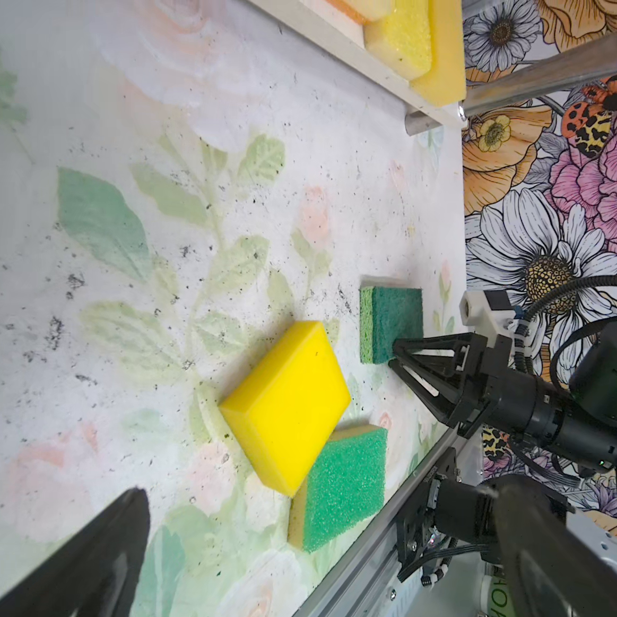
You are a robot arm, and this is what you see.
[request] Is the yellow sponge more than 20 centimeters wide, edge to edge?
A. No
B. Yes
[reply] A.
